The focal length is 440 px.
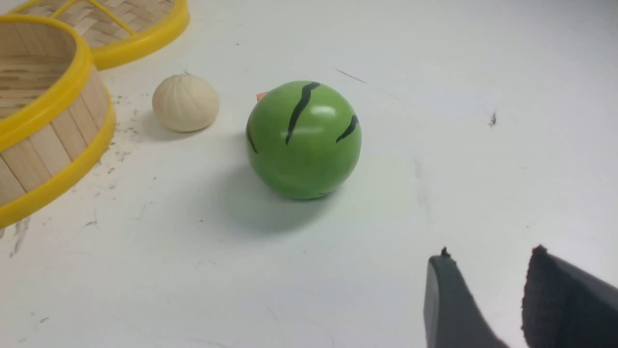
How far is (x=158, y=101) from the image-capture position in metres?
0.347

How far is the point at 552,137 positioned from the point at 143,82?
36.5 centimetres

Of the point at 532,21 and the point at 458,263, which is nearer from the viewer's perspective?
the point at 458,263

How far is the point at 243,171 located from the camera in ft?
1.061

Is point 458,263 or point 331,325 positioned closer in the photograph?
point 331,325

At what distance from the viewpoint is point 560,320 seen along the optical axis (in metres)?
0.091

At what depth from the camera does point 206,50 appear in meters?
0.471

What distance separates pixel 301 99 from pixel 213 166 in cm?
10.8

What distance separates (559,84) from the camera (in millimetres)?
385

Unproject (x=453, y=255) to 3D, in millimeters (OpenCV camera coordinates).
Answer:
(80, 43, 259)

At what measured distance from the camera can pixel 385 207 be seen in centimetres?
29.0

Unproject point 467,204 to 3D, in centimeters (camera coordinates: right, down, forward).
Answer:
(9.7, 1.5, 28.7)

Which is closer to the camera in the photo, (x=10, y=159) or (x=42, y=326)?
(x=42, y=326)

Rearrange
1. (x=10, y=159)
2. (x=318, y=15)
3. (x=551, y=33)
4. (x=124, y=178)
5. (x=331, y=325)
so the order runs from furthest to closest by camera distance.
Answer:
1. (x=318, y=15)
2. (x=551, y=33)
3. (x=124, y=178)
4. (x=10, y=159)
5. (x=331, y=325)

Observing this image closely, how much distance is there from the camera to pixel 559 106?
36.2 centimetres

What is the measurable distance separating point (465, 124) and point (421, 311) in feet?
0.575

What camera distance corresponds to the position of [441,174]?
31.0 centimetres

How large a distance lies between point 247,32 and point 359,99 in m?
0.189

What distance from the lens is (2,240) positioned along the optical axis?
0.286m

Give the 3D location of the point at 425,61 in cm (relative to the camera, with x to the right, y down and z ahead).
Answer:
(10.4, -11.7, 42.7)

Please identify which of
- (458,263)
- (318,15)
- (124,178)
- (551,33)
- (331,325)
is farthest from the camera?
(318,15)

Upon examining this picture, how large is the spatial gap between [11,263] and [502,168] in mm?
328

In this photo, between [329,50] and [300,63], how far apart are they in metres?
0.039
